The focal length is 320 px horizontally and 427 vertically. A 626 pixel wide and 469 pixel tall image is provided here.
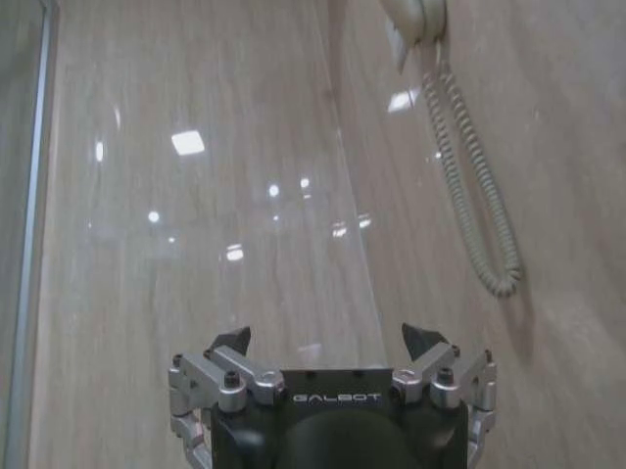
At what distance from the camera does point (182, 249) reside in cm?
104.6

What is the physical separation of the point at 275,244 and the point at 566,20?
0.876 m

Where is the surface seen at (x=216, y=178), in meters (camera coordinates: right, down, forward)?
(-0.337, -0.146, 1.116)

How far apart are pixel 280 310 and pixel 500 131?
2.472ft

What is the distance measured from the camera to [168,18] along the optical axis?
1.291 meters

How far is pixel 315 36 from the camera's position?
51.34 inches

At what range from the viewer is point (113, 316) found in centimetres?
97.7

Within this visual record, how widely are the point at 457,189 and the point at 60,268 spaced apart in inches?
45.94

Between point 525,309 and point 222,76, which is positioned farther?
point 222,76

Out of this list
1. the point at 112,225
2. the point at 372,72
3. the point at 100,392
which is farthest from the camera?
the point at 112,225

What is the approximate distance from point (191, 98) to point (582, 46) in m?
1.176

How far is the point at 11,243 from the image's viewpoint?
0.972 m

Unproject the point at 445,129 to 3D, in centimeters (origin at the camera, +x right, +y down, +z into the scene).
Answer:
(17.8, -10.5, 42.3)

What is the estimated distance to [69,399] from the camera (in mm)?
905

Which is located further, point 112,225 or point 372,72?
point 112,225

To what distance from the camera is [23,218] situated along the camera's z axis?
998 millimetres

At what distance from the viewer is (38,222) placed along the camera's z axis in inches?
40.18
